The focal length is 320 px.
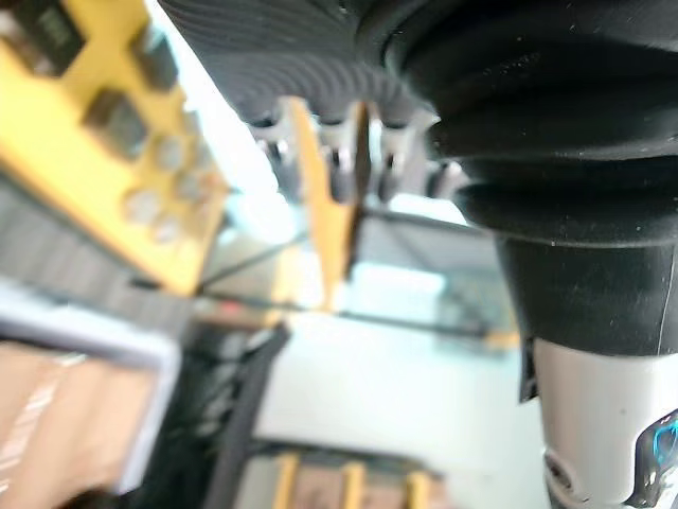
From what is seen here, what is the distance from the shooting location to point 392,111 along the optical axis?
0.109 meters

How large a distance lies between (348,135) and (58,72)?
1.997ft

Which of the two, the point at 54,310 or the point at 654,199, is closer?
the point at 654,199

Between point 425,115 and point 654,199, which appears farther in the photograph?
point 425,115

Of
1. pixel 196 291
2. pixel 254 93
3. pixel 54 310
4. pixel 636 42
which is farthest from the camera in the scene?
pixel 196 291

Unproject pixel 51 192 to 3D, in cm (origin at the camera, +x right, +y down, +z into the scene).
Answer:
(-50.5, -11.6, 53.4)

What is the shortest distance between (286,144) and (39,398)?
0.322m

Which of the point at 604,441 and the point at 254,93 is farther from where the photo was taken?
the point at 254,93

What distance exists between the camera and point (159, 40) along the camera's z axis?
687mm

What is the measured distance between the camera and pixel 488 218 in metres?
0.066

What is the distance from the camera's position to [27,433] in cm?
25.9

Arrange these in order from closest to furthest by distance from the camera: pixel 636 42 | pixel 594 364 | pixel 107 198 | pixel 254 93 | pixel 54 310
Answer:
pixel 636 42, pixel 594 364, pixel 254 93, pixel 54 310, pixel 107 198

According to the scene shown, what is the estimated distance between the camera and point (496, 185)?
0.216 ft

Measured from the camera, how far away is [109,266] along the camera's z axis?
0.950m

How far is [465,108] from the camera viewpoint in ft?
0.198

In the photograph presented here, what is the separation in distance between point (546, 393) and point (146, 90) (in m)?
0.892

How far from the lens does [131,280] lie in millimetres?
1059

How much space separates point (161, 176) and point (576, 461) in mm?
929

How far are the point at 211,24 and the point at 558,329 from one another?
9.9 cm

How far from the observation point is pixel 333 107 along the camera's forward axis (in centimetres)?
10.2

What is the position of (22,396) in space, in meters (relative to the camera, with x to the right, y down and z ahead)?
(-0.264, 0.108, 0.251)

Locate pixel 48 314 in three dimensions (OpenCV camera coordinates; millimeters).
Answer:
(-263, 46, 274)

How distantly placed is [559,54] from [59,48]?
68.4 centimetres
